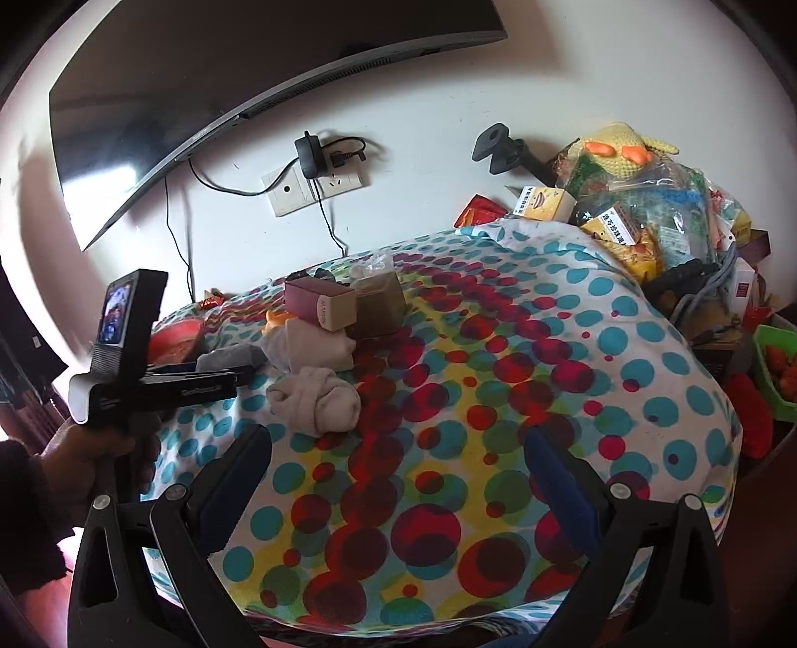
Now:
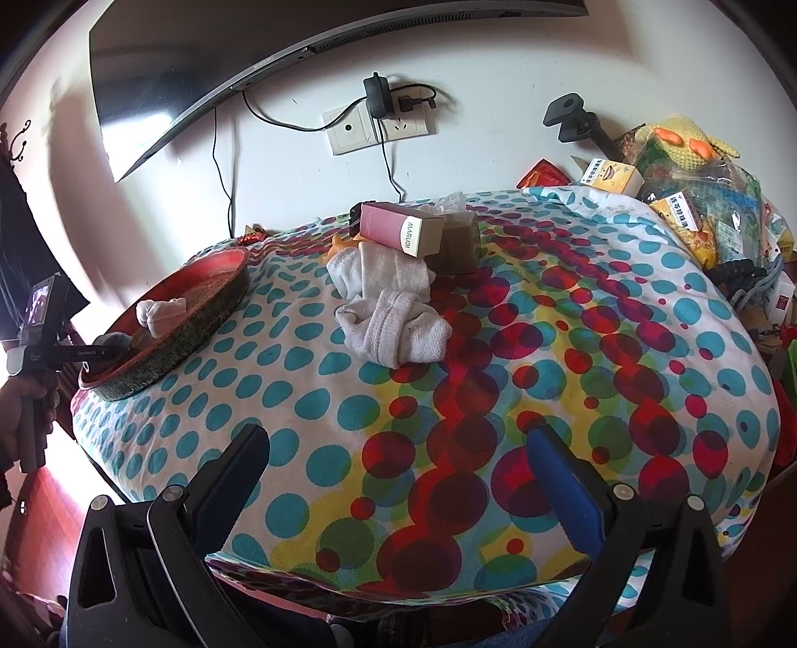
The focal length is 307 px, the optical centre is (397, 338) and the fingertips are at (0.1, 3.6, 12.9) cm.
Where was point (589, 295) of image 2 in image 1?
[504, 343]
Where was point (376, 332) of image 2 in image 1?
[294, 409]
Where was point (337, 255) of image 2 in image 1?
[268, 333]
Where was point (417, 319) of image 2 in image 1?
[328, 395]
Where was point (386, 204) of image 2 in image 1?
[308, 278]
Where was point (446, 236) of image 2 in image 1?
[364, 302]
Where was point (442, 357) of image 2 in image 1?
[353, 426]
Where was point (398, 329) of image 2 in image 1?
[311, 406]
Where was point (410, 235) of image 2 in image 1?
[324, 312]
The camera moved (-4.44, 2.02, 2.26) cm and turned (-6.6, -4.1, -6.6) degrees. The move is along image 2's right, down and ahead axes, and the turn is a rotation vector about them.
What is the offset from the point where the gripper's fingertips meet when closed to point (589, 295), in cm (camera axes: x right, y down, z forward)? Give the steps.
Same point in image 1: (504, 343)
Lens distortion: too large to triangulate
Estimated depth ≈ 19.4 cm
Right of the camera ≈ 14.2 cm
Down from the camera ≈ -3.2 cm
From the fingertips = (right, down, depth) − fingertips = (14.2, -3.2, 19.4) − (0.1, 3.6, 12.9) = (14.1, -6.8, 6.5) cm
Between the fingers? no
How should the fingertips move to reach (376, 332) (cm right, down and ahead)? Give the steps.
Same point in image 1: (294, 409)
Lens distortion: too large to triangulate
Estimated depth ≈ 17.2 cm
Right of the camera = (x − centre x) × depth ÷ focal length = (376 − 397) × 17.2 ÷ 307 = -1.2 cm
Down from the camera = (y − centre y) × depth ÷ focal length = (332 − 338) × 17.2 ÷ 307 = -0.3 cm
From the fingertips = (right, down, depth) − fingertips = (-1.2, -0.3, 17.2) − (0.1, 3.6, 12.9) = (-1.3, -3.9, 4.3) cm
Between the fingers? no
